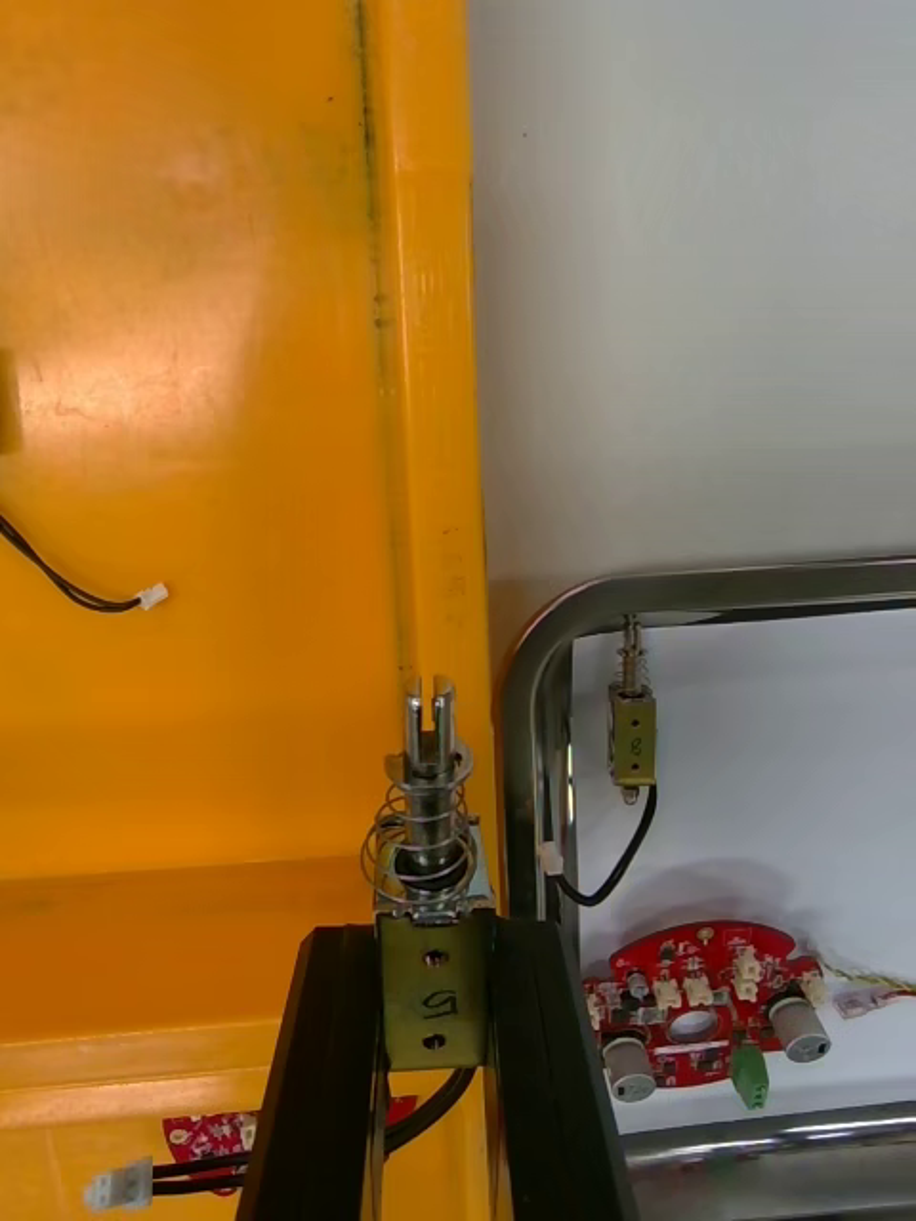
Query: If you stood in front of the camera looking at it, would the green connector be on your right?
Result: no
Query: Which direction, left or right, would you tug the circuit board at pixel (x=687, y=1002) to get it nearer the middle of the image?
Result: left
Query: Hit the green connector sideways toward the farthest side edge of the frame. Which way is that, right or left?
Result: left
